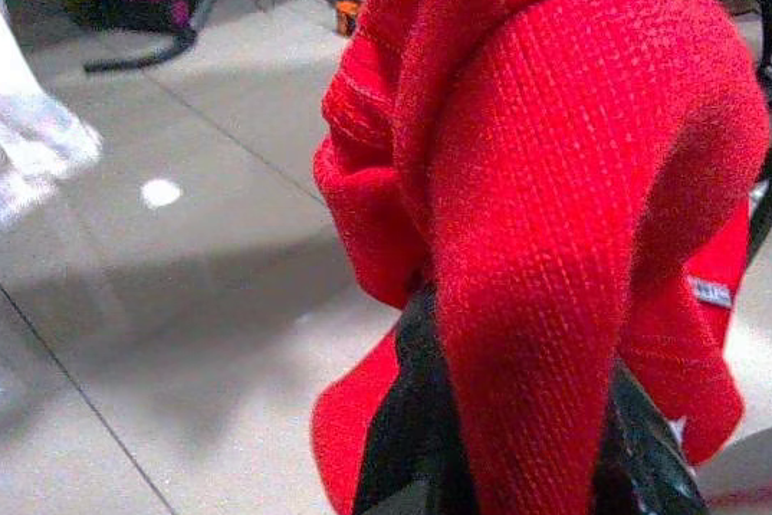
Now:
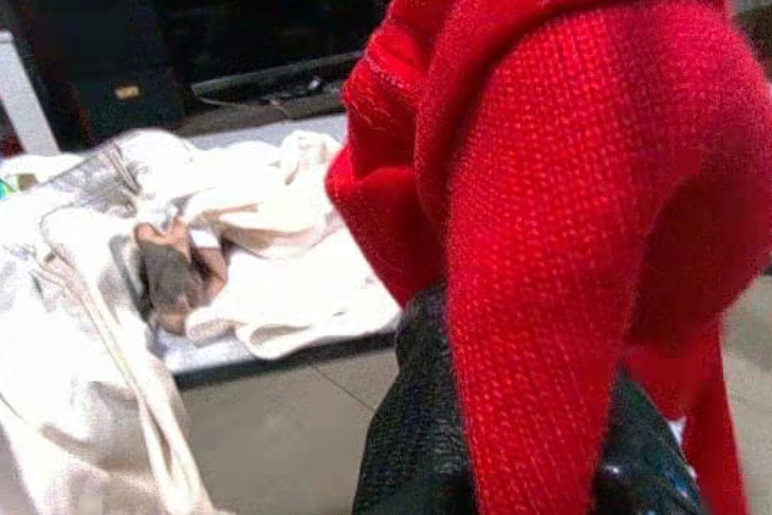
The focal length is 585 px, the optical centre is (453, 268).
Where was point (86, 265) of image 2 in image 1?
out of view
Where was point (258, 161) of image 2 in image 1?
out of view
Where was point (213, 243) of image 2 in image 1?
out of view
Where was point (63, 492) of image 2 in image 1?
out of view
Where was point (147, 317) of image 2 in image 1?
out of view
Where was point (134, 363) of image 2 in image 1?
out of view
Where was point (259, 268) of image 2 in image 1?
out of view
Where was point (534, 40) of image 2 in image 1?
moved
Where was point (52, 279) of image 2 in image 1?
out of view
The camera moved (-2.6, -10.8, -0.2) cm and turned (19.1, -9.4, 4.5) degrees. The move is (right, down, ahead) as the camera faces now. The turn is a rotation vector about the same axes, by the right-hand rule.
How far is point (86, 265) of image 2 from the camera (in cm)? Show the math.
Match in image 1: out of view, so can't triangulate
Depth ≈ 39.8 cm
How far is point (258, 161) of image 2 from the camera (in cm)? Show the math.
Match in image 1: out of view, so can't triangulate
Depth ≈ 54.8 cm
